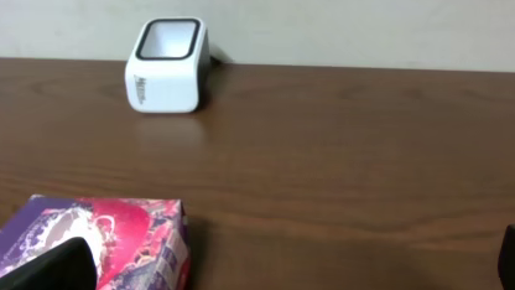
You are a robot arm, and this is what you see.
<question>Would a small rightward shift of the gripper, as seen by the wrist camera, take it toward or away from the package?</question>
<answer>away from</answer>
<question>Does the right half of the photo contain less or more of the package than the left half?</question>
<answer>less</answer>
